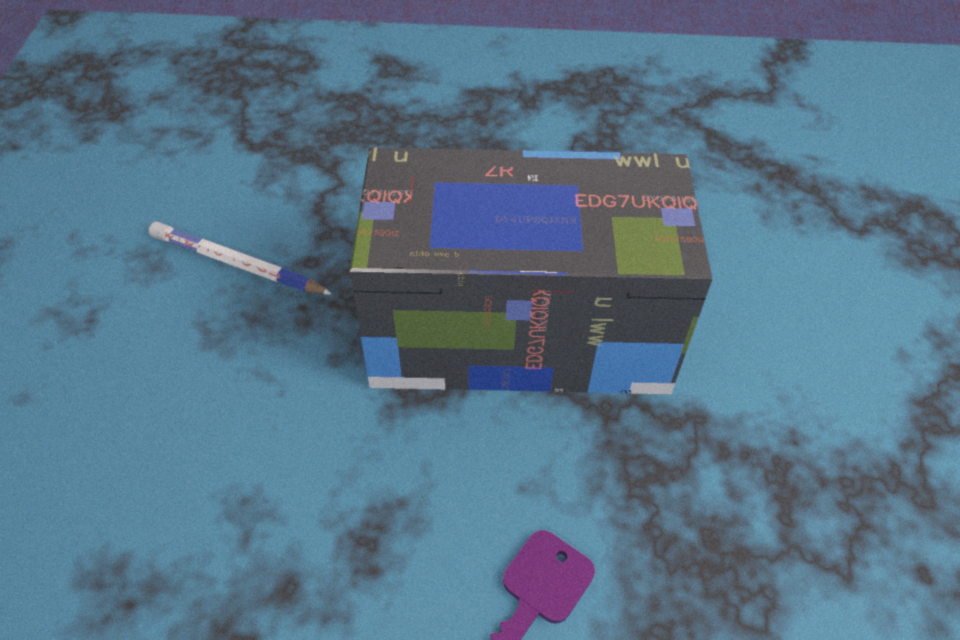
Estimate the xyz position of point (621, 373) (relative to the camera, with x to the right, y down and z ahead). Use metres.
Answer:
(0.054, 0.020, 0.311)

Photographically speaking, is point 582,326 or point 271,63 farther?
point 271,63

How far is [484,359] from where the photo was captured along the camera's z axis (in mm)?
306

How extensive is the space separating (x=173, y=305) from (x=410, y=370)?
11.3 centimetres

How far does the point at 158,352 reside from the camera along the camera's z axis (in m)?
0.33

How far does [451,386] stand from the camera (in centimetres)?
32.1

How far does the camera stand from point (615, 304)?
0.914 feet

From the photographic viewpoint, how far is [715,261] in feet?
1.21

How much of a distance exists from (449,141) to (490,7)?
161.0 cm

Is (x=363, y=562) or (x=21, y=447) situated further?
(x=21, y=447)

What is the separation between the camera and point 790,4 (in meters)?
1.92

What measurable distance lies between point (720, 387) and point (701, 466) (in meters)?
0.04

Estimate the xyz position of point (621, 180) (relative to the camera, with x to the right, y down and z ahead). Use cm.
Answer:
(5.1, -5.1, 29.5)

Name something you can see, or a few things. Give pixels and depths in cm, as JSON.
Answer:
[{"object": "box", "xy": [527, 270], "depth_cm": 26.8}]

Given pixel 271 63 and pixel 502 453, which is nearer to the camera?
pixel 502 453

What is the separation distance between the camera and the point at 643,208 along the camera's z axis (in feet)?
0.94

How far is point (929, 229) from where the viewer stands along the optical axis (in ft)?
1.25

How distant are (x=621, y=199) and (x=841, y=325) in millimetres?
126
